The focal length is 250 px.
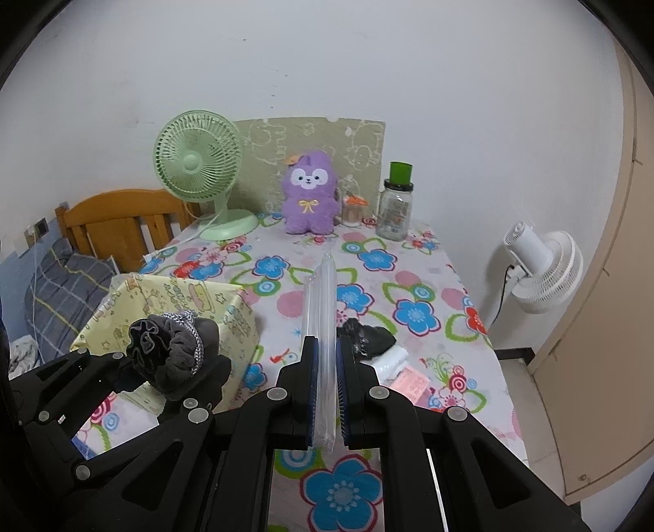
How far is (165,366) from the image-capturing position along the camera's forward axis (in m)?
0.095

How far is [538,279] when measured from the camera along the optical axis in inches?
21.32

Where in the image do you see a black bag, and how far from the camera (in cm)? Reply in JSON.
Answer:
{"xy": [370, 338], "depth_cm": 31.3}

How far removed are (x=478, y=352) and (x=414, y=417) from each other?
334 millimetres

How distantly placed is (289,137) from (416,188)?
0.382 meters

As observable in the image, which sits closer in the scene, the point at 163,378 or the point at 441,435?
the point at 441,435

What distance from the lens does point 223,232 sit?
0.589 m

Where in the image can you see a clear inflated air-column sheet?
(323, 303)

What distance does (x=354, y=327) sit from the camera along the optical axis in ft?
1.035

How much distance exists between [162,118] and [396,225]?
77.8 centimetres

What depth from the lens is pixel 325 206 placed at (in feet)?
1.921

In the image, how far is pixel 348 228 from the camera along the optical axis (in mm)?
646

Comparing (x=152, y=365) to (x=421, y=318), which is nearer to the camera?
(x=152, y=365)

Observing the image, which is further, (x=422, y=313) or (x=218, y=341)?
(x=422, y=313)

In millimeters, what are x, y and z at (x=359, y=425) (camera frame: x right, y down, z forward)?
(11, 45, 69)

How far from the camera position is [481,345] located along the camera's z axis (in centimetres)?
33.2

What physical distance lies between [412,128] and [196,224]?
2.202ft

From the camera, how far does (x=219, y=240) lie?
1.926ft

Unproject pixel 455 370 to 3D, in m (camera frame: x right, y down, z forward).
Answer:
(0.180, 0.124, 0.297)
